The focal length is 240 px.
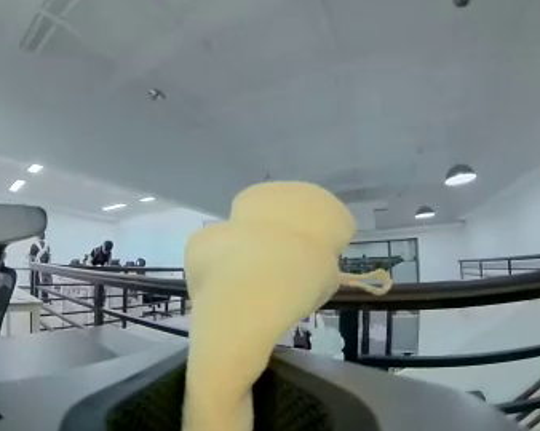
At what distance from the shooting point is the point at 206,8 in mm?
1960

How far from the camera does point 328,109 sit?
3.664 m

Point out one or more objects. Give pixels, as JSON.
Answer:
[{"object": "cloth", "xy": [245, 299]}]

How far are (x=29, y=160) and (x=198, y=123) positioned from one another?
2667mm

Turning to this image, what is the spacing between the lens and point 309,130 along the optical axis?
416.6 centimetres

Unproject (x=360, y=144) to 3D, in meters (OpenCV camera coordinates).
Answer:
(1.725, -1.335, 4.484)

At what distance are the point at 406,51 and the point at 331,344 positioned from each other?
344.6cm

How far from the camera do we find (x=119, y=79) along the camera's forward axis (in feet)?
8.446

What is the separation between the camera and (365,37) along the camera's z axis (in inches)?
95.47

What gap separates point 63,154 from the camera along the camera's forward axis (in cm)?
229.2

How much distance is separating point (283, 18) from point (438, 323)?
7.714 metres

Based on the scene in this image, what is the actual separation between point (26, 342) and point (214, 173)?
4.312 metres

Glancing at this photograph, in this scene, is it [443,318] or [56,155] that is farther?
[443,318]

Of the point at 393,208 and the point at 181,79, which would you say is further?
the point at 393,208

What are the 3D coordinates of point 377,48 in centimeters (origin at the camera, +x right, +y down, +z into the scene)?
(135.7, -198.7, 255.6)

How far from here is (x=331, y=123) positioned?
397.4 centimetres

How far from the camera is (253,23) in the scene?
222.1cm

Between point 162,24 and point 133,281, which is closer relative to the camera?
point 133,281
